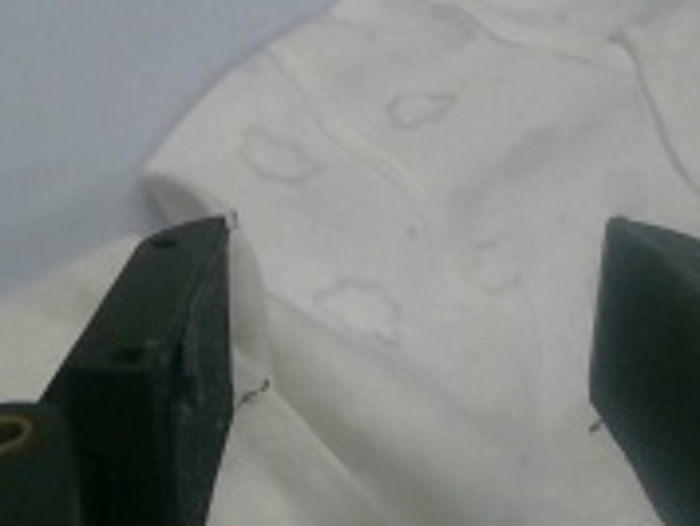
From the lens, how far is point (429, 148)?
205mm

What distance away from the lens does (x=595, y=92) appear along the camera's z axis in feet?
0.79

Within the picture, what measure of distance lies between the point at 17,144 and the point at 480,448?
0.11 metres

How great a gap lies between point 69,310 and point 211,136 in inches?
1.96

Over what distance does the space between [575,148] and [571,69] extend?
2.8 centimetres

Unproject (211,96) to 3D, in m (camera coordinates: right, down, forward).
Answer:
(-0.030, -0.035, 0.183)

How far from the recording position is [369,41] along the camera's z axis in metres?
0.21

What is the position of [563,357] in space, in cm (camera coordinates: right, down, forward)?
(4.8, 2.1, 19.3)

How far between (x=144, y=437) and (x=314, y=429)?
0.289 feet

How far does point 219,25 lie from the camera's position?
0.638 ft

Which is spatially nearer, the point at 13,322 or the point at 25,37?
the point at 13,322

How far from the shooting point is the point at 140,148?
0.17 meters

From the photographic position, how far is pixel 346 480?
158 mm

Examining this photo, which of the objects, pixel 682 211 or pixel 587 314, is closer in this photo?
pixel 587 314

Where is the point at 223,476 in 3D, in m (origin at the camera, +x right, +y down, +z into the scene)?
(-0.022, 0.037, 0.149)

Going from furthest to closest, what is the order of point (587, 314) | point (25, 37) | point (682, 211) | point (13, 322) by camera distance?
point (682, 211), point (587, 314), point (25, 37), point (13, 322)

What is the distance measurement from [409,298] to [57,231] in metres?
0.07

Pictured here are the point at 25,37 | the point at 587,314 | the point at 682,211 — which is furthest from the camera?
the point at 682,211

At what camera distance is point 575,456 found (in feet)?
0.60

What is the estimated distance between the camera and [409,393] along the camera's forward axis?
17.2 centimetres

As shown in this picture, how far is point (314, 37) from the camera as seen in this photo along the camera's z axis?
0.20 metres

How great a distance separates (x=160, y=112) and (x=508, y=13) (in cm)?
11.1

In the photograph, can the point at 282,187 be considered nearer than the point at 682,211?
Yes
